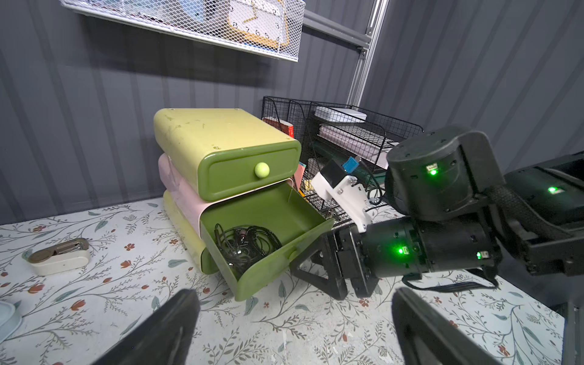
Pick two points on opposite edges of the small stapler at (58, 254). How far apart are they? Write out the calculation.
True size ~ 4.5 cm
Edges: (56, 245), (63, 271)
Size in pixels = sqrt((63 - 56)**2 + (271 - 245)**2) = 27 px
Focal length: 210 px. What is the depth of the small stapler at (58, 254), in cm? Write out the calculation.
Depth = focal length * true size / size in pixels = 210 * 4.5 / 27 = 35.0 cm
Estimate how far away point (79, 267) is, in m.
0.343
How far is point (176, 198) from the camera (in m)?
0.370
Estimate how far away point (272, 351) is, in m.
0.292
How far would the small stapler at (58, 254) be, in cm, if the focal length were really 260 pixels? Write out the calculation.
Depth = focal length * true size / size in pixels = 260 * 4.5 / 27 = 43.3 cm
